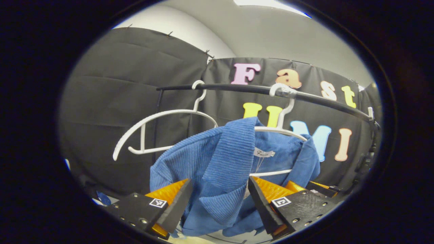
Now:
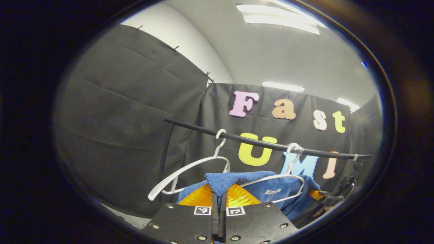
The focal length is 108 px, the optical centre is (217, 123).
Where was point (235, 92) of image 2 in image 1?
[235, 64]
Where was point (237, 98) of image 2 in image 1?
[237, 69]
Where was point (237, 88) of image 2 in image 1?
[238, 61]
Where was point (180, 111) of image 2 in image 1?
hidden
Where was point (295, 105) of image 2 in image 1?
[300, 75]
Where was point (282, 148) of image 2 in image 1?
[264, 90]
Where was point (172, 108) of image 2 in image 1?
[172, 85]
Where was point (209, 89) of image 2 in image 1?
[209, 65]
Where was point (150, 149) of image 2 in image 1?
[153, 126]
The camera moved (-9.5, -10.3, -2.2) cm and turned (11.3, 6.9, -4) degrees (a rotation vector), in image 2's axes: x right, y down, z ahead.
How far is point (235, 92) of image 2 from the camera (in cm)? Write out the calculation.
Match in image 1: (235, 64)
Lens distortion: too large to triangulate
Depth by eye ≈ 123.0 cm
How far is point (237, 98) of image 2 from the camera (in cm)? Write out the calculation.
Match in image 1: (237, 69)
Lens distortion: too large to triangulate
Depth by eye ≈ 119.3 cm
